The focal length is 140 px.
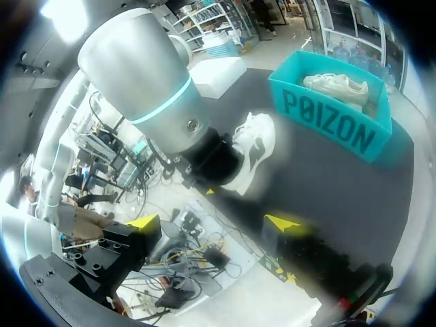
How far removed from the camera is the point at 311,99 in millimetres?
293

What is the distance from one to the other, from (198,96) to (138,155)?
2.29 m

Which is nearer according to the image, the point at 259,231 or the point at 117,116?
the point at 259,231

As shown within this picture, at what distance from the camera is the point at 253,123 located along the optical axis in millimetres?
418

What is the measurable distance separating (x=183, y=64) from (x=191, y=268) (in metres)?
1.22

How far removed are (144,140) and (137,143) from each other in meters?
0.15

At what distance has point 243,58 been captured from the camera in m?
2.30

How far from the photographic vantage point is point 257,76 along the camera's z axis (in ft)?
2.08

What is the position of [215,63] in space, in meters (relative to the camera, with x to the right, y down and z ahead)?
(0.014, -0.611, 0.709)

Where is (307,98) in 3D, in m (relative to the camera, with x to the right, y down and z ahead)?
(0.261, -0.186, 0.304)

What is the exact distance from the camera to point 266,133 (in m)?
0.41

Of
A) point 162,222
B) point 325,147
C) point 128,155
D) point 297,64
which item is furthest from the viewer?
point 128,155

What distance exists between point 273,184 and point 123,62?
42.2 cm

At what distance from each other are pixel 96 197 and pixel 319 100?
2.99 metres

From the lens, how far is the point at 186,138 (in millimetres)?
175

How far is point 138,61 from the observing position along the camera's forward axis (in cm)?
8.9

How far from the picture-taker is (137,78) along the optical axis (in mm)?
99

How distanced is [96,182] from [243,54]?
12.917 feet

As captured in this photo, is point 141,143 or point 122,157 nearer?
point 122,157

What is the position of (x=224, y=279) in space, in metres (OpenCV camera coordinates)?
(0.085, 0.868, 0.837)

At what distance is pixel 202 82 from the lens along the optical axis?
0.64 meters

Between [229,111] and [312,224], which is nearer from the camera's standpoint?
[312,224]

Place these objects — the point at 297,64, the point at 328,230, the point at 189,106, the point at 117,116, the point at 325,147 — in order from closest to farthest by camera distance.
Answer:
the point at 189,106 → the point at 328,230 → the point at 325,147 → the point at 297,64 → the point at 117,116
